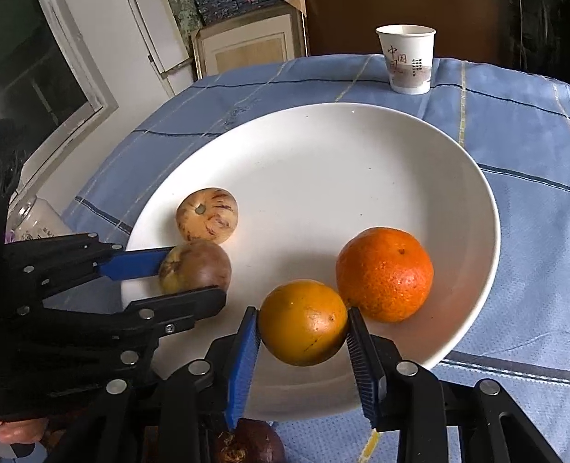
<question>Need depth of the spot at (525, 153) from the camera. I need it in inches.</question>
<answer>Measured from the camera, the spot at (525, 153) is 7.5 in away.</answer>
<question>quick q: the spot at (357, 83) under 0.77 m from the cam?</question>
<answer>yes</answer>
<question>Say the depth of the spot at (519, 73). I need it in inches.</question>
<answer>Along the camera's viewing axis, the spot at (519, 73) is 10.7 in out.</answer>
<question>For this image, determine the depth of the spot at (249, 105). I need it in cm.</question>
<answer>The depth of the spot at (249, 105) is 38.9 cm.</answer>
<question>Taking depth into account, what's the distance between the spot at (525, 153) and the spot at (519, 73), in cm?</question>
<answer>A straight line from the spot at (525, 153) to the spot at (519, 73) would be 23.4 cm long.</answer>
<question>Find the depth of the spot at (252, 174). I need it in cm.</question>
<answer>The spot at (252, 174) is at a depth of 25.4 cm.</answer>
